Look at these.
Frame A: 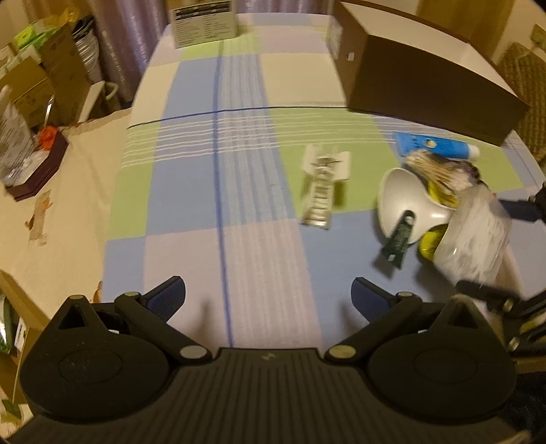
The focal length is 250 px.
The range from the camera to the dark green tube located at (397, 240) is 20.0 centimetres.
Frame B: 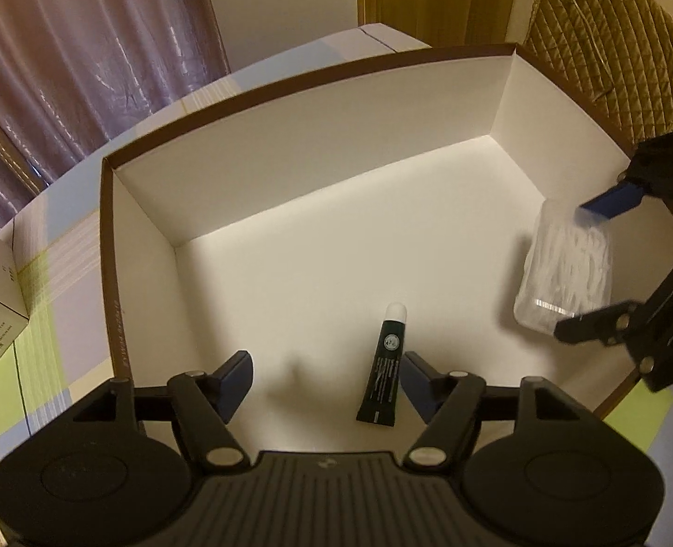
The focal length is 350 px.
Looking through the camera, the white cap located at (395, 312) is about 24.1 centimetres away.
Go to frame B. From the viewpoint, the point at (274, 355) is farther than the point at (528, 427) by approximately 16.8 centimetres.
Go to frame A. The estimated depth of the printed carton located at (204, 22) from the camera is 37.7 centimetres.
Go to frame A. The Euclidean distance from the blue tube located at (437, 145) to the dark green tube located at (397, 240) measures 18.4 centimetres.
